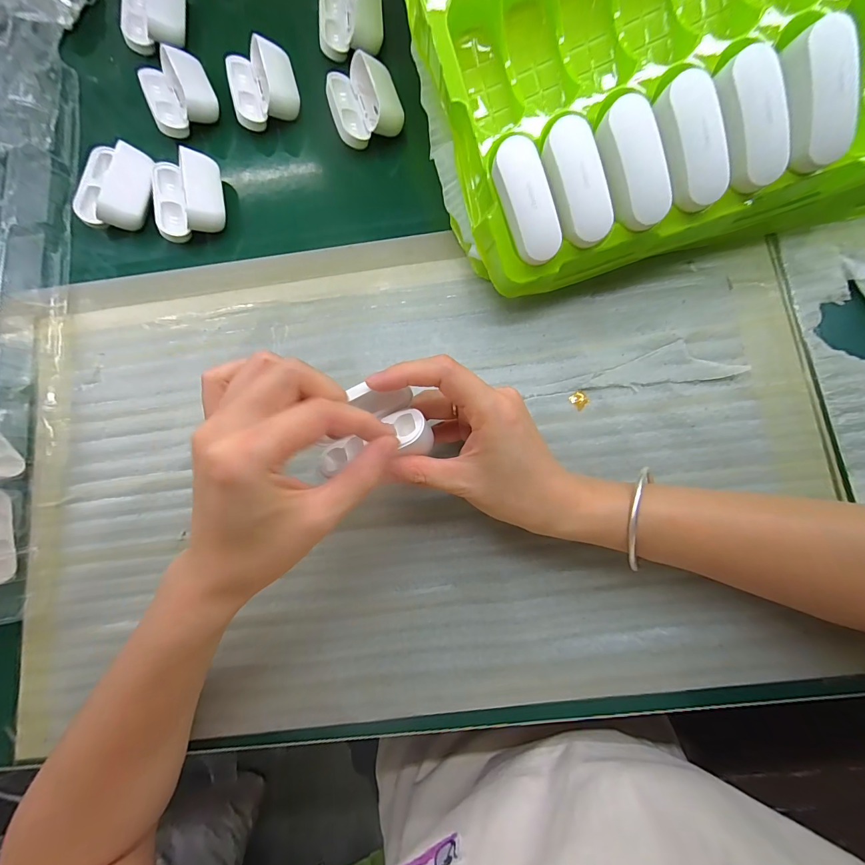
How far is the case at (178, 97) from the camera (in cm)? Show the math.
Edge pixels: (161, 44), (198, 123)
Physical span ≈ 7.4 cm
Apparent span = √((198 − 161)² + (123 − 44)²) = 87 px
Focal length ≈ 380 px
Distance from the camera = focal length × physical span ÷ apparent span = 380 × 7.4 ÷ 87 = 32.3 cm
